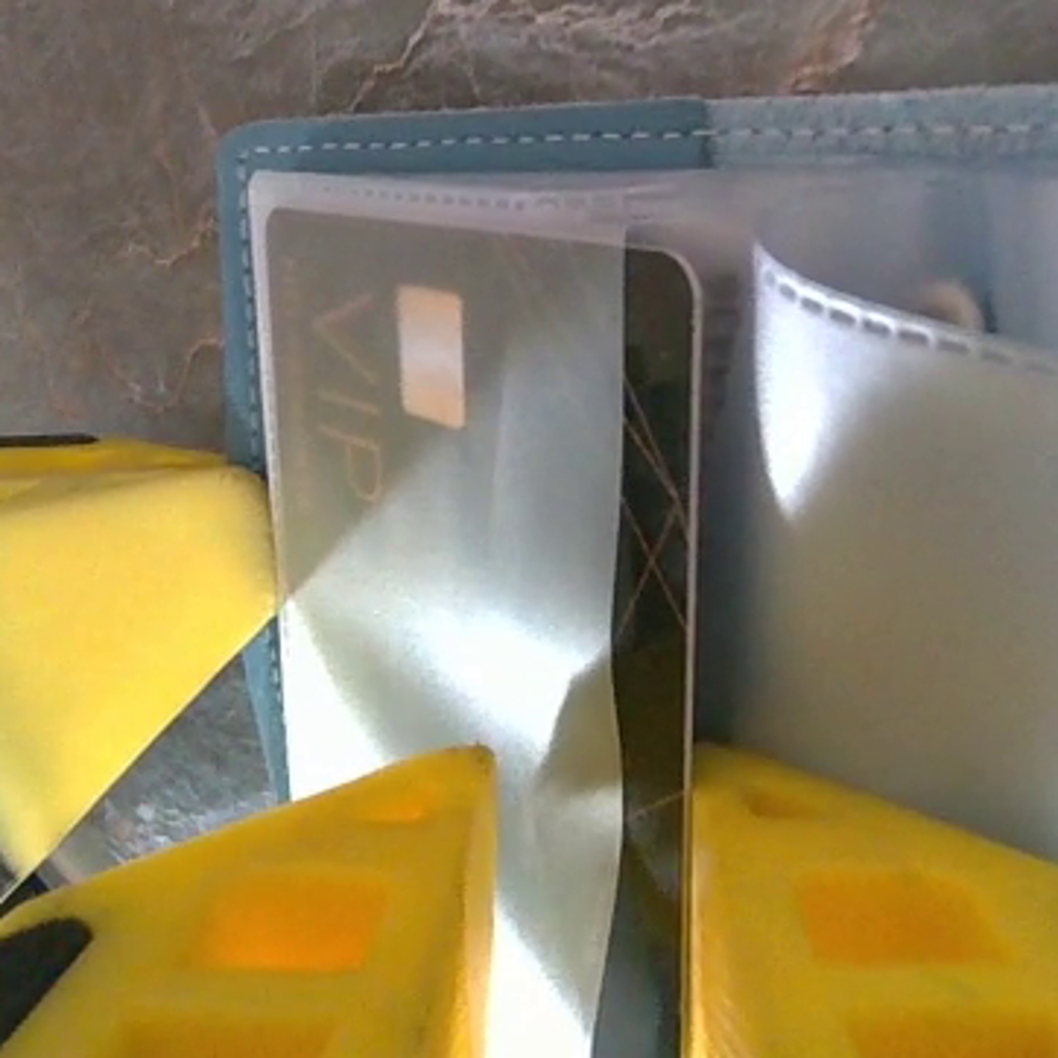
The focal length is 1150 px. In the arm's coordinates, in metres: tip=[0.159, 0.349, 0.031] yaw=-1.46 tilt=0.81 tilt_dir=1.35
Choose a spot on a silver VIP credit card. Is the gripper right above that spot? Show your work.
Silver VIP credit card: at (486, 556)
Going straight down, the gripper lands at: (589, 800)
Offset right in the picture: about -0.010 m
Offset up in the picture: about 0.019 m
Picture right, in the arm's axes = (cos(yaw), sin(yaw)) = (cos(-1.46), sin(-1.46)) = (0.111, -0.994)
Picture up, in the arm's axes = (-sin(yaw), cos(yaw)) = (0.994, 0.111)
Move = offset right * picture right + offset up * picture up = -0.010 * (0.111, -0.994) + 0.019 * (0.994, 0.111) = (0.018, 0.012) m
New position = tip + move = (0.159, 0.349) + (0.018, 0.012) = (0.177, 0.361) m
Distance to move = sqrt(0.018^2 + 0.012^2) = 0.022 m
Lined up (within 0.02 m)? 0.022 >= 0.02, so no
